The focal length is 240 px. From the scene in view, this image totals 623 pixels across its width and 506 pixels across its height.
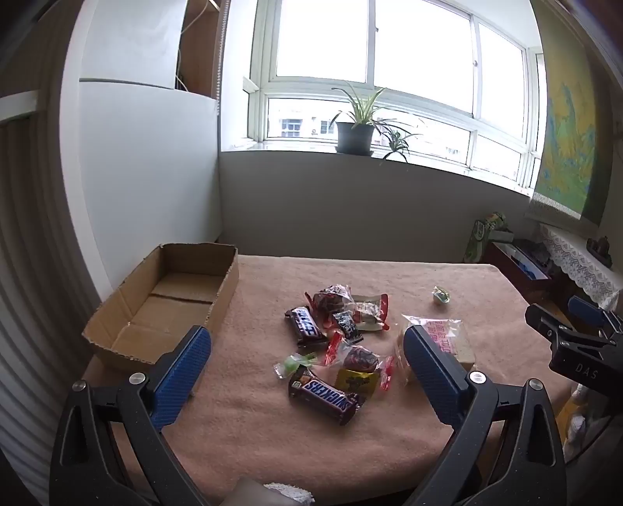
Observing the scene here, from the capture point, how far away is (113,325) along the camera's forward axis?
251mm

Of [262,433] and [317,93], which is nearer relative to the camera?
[262,433]

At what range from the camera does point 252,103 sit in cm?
124.2

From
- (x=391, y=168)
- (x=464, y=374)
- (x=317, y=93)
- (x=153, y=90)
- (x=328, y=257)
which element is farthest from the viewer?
(x=317, y=93)

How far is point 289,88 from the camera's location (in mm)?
1226

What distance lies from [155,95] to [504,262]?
47.92 inches

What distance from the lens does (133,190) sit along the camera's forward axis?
13.73 inches

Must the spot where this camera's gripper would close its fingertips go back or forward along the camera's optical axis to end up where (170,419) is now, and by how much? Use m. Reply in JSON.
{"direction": "back", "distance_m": 0.071}

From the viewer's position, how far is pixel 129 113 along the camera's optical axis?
0.278m

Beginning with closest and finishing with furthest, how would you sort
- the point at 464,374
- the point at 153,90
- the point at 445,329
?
1. the point at 464,374
2. the point at 445,329
3. the point at 153,90

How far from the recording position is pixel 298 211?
0.882m

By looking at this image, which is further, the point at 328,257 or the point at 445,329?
the point at 328,257

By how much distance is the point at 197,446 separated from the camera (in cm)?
16.4

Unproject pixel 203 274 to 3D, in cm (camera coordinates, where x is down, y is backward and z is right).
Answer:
(3.0, -42.4, -19.6)

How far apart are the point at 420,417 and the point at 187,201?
2.255ft

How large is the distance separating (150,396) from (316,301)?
0.303 meters

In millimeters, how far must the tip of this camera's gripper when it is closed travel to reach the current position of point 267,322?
222

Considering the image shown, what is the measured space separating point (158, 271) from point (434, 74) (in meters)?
1.963

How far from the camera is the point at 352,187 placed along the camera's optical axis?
2.754 feet

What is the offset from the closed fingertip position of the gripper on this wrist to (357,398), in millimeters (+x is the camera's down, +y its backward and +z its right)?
(115, -91, 54)

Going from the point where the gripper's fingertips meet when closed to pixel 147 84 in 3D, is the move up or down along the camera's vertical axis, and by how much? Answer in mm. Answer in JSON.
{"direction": "up", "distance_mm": 377}

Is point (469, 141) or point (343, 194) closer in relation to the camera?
point (343, 194)

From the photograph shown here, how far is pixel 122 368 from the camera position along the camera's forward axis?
0.652 feet

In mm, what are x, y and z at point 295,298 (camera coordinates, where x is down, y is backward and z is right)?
(65, -390, -19)

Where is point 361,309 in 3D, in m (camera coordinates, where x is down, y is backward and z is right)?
(0.077, -0.355, 0.084)

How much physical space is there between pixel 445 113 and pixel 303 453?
192.4 centimetres

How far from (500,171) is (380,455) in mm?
2253
